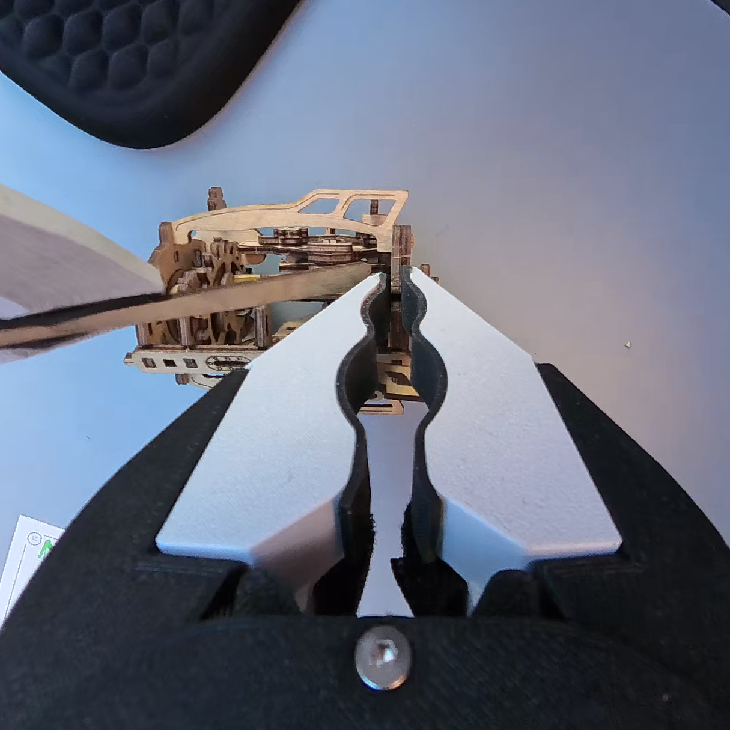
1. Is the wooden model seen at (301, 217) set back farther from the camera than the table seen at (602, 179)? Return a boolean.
False
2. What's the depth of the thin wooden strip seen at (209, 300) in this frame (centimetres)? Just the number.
11.1
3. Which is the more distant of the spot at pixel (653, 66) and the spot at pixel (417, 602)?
spot at pixel (417, 602)
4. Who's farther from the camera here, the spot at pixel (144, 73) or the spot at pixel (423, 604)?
spot at pixel (423, 604)
